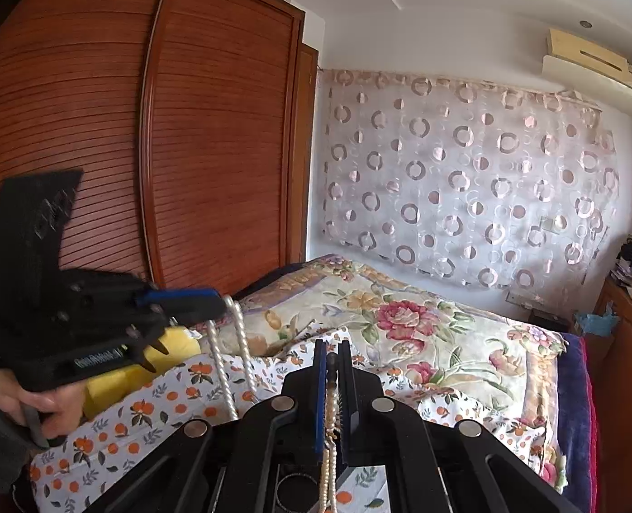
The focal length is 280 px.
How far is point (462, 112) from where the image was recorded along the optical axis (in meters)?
1.531

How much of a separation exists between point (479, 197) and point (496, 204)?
0.417 ft

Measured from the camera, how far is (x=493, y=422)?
552 mm

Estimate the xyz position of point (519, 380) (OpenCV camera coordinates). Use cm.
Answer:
(71.7, 42.4, 71.6)

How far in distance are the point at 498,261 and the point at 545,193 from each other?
613 millimetres

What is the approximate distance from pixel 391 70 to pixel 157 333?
7.443 feet

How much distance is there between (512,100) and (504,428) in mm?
1887

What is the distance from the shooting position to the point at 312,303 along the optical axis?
3.756 ft

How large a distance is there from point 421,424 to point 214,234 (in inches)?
43.13

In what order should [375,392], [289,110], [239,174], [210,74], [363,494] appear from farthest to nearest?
[289,110] > [239,174] > [210,74] > [363,494] > [375,392]

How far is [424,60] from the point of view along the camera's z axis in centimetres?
156.7

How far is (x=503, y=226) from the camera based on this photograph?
5.207 feet

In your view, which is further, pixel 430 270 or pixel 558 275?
pixel 430 270

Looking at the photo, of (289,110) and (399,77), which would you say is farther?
(399,77)

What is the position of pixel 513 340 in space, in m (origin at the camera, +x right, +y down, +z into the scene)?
(0.831, 0.340, 0.921)

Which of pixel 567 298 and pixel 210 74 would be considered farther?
pixel 567 298

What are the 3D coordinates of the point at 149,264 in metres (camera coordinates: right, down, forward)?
(-0.576, 0.016, 0.840)

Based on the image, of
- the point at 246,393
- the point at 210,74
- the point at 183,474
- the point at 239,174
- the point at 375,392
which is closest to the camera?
the point at 183,474

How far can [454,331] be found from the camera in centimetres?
100.3

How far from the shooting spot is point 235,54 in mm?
858

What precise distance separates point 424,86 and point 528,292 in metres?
1.651

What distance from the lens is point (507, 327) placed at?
994 millimetres

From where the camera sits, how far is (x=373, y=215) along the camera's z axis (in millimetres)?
2136
